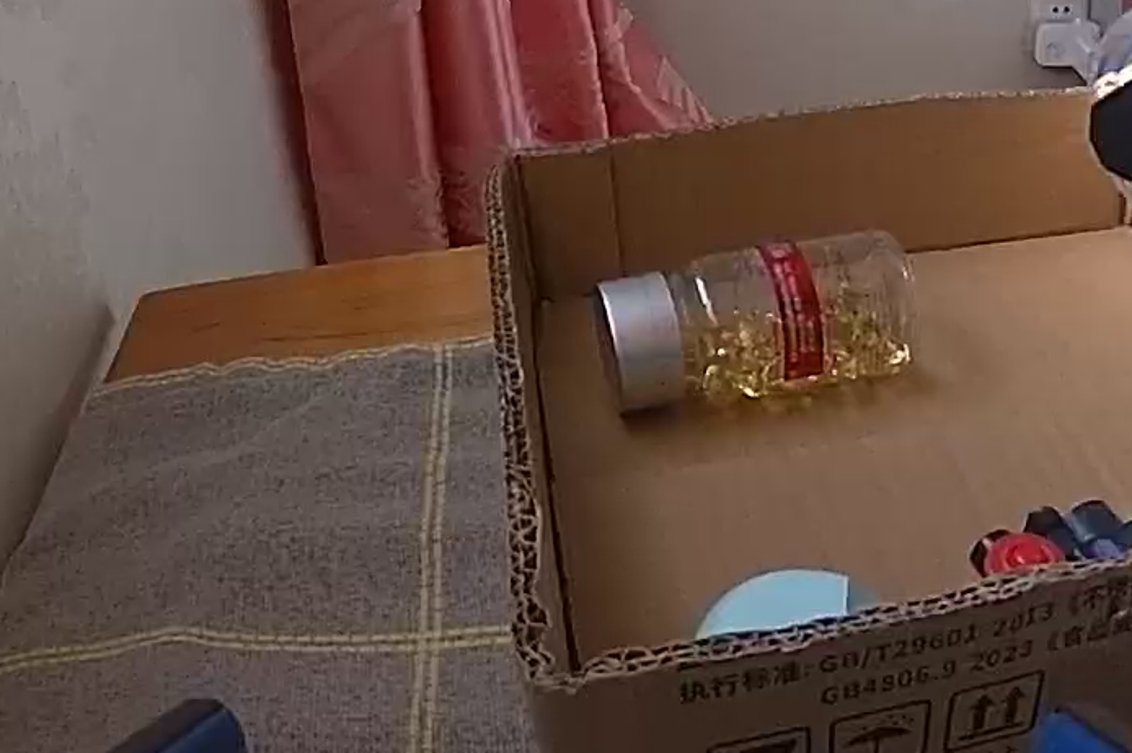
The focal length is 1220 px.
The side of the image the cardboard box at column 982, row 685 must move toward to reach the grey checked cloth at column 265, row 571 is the left.
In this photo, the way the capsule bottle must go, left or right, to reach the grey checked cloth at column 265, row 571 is left.
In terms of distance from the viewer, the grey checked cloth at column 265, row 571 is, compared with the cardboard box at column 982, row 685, farther.
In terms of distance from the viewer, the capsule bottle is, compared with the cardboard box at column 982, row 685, farther.
